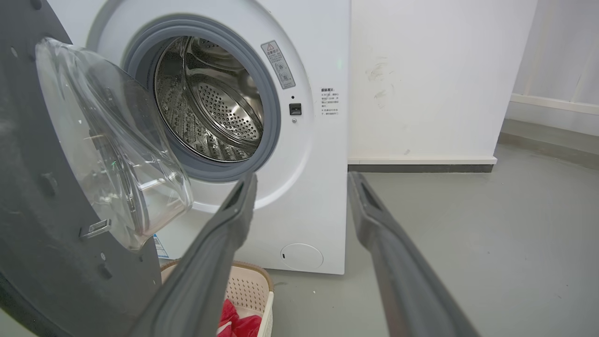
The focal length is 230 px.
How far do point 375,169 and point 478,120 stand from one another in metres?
0.47

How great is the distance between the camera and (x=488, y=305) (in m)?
0.55

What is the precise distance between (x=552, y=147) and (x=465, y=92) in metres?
0.73

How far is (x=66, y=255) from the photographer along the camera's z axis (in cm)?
15.8

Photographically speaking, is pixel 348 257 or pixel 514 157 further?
pixel 514 157

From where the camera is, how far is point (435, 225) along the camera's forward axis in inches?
31.61

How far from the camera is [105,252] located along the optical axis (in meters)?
0.20

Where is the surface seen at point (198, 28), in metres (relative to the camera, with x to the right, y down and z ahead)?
(-0.170, -0.238, 0.392)

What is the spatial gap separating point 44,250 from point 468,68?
3.887 feet

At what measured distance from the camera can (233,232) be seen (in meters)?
0.09

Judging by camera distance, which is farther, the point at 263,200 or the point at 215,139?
the point at 215,139

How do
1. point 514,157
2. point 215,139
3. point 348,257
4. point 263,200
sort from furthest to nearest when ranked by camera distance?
1. point 514,157
2. point 215,139
3. point 348,257
4. point 263,200

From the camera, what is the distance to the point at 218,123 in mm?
914

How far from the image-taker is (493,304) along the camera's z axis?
0.55 meters

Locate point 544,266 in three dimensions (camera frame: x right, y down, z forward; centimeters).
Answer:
(70.9, 28.5, 61.9)

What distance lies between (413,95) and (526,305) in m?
0.77

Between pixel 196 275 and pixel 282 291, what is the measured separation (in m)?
0.66

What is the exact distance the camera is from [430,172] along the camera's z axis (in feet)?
3.58

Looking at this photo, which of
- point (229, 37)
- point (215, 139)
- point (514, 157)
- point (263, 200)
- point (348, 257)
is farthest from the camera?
point (514, 157)

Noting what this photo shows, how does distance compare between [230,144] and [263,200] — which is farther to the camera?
[230,144]

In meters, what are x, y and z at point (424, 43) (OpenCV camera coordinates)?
(0.481, -0.464, 0.851)

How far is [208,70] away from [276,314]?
80.8 cm

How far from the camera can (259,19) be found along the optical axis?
14.68 inches
